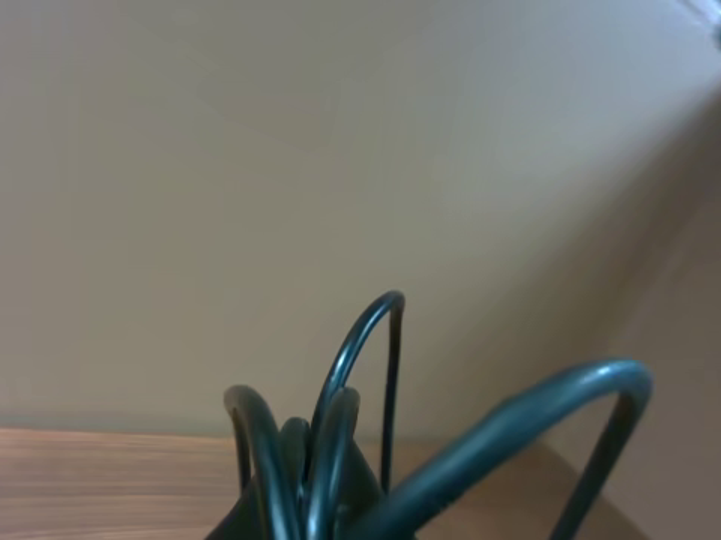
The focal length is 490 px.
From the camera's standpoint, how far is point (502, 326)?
0.80 meters

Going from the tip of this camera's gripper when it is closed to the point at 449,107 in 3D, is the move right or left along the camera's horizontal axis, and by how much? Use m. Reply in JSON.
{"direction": "right", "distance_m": 0.116}

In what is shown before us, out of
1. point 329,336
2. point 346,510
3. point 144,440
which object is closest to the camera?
point 346,510

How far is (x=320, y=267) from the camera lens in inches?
23.98

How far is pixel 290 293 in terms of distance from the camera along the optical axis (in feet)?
1.99

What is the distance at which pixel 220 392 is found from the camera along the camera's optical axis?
0.62 metres

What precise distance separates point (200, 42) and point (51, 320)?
12.79 inches

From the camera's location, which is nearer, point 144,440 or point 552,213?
point 144,440

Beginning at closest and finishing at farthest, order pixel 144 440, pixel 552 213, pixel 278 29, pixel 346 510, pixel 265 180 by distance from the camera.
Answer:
pixel 346 510
pixel 278 29
pixel 265 180
pixel 144 440
pixel 552 213

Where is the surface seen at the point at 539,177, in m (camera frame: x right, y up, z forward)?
(0.252, 0.131, 0.711)

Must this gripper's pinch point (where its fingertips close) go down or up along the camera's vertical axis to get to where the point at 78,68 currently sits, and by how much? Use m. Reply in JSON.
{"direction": "up", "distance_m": 0.215}

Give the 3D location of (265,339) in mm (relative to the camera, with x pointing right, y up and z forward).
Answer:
(-123, -90, 617)

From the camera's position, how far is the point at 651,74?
0.73m

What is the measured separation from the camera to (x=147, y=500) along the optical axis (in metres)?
0.50

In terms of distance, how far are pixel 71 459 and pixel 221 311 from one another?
227mm

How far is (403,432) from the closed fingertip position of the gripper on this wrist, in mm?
751

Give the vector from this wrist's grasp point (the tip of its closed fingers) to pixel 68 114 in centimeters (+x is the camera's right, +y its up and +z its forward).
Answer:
(-25.9, 17.7, 32.9)

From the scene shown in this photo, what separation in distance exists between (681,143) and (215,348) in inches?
30.96

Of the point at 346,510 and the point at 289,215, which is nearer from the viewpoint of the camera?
the point at 346,510

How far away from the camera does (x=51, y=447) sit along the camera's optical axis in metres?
0.50

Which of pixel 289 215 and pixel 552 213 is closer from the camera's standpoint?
pixel 289 215

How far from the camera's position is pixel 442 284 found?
710 millimetres

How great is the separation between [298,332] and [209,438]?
0.18 meters

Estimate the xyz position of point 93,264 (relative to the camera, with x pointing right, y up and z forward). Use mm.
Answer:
(-279, 5, 487)

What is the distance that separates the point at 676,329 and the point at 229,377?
75.0 centimetres

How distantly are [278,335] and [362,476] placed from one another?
22.29 inches

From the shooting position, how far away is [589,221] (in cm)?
79.3
